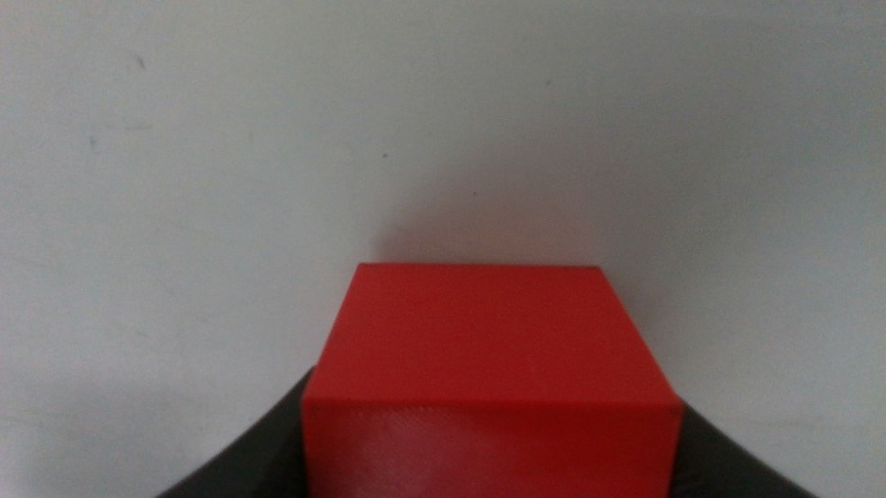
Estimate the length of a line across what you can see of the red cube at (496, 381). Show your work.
Actual size ≈ 5.4 cm
Edge pixels: (310, 381), (666, 381)
Apparent size = 666 - 310 = 356 px
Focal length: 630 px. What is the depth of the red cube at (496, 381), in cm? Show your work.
Distance = focal length · actual size / apparent size = 630 · 5.4 / 356 = 9.6 cm
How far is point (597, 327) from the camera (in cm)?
11.1
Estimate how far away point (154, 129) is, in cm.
13.2
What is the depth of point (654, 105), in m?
0.126
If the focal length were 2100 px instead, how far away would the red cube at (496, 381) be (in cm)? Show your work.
Distance = focal length · actual size / apparent size = 2100 · 5.4 / 356 = 31.9 cm
